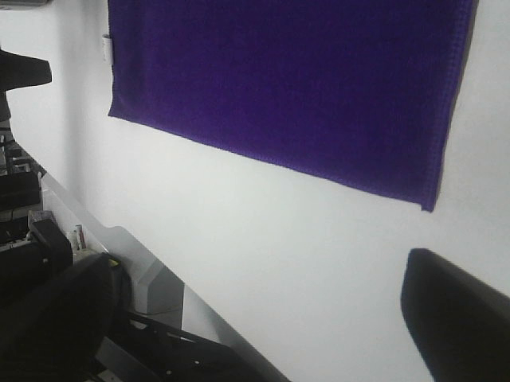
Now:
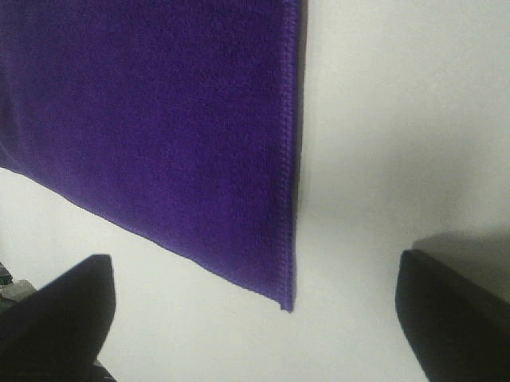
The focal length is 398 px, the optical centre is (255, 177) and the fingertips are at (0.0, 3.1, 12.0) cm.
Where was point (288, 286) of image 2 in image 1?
[433, 189]
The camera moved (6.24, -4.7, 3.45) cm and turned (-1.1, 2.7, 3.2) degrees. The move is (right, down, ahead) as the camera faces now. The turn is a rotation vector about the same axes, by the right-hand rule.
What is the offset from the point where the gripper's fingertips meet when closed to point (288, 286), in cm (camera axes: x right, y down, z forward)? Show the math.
Same point in image 1: (433, 189)
Lens distortion: small
With the camera's turn undone = (433, 189) rotated by (1.1, -2.7, -3.2) degrees = (411, 172)
Parallax in x = 411 - 288 = 123 px
Pixels from centre = 411 - 255 = 156 px
Depth = (focal length × move right - pixels from centre × move ahead) / parallax = (398 × 6.24 - 156 × 3.45) / 123 = (2483.52 - 538.2) / 123 = 1945.32 / 123 = 15.8 cm
Right of the camera = (x - centre x) × depth / focal length = (288 - 255) × 15.8 / 398 = 1.3 cm
Down from the camera = (y - centre y) × depth / focal length = (286 - 177) × 15.8 / 398 = 4.3 cm
From the fingertips = (right, down, depth) - fingertips = (1.3, 4.3, 15.8) - (0.0, 3.1, 12.0) = (1.3, 1.2, 3.8) cm
Between the fingers? no
